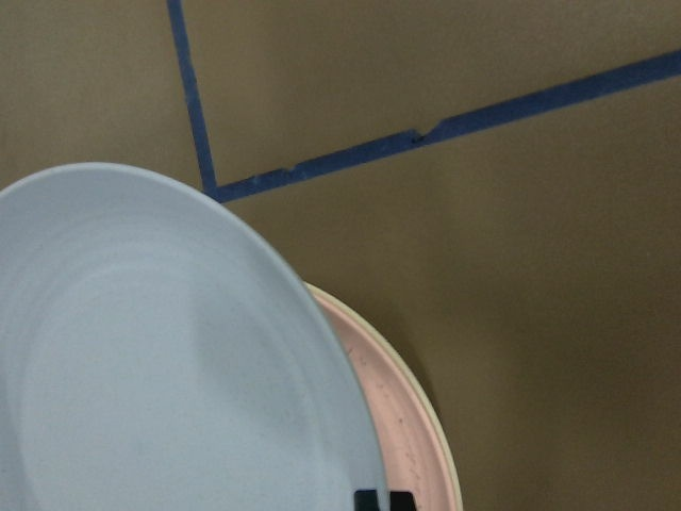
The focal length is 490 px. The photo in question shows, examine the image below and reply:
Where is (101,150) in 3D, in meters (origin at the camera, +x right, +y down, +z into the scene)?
(-0.159, -0.068, 0.326)

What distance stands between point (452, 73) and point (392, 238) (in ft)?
0.273

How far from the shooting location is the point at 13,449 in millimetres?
206

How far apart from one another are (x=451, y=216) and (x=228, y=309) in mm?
117

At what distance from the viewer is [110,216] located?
6.96 inches

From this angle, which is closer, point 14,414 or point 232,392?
point 232,392

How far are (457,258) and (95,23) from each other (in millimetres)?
281

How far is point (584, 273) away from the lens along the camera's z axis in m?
0.214

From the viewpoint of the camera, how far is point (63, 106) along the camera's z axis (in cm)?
34.0

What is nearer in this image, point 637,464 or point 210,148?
point 637,464

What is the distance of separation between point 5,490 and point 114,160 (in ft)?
0.652

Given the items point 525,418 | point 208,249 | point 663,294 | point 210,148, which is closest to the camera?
point 208,249

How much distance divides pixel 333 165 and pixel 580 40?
0.125 meters

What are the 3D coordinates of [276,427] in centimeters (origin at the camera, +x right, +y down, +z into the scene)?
(-2.3, 6.2, 17.5)

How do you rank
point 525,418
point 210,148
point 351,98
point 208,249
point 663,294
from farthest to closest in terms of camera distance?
point 210,148, point 351,98, point 525,418, point 663,294, point 208,249

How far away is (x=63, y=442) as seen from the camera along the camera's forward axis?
201 millimetres

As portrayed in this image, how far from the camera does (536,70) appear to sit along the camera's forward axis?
0.712ft

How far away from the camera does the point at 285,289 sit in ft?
0.521

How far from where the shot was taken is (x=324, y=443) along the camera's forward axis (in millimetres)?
167

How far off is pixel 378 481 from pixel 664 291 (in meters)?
0.145

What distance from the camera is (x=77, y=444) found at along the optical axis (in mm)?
199

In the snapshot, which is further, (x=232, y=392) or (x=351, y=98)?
(x=351, y=98)

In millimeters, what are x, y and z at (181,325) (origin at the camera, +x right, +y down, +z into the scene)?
(-59, 26, 182)
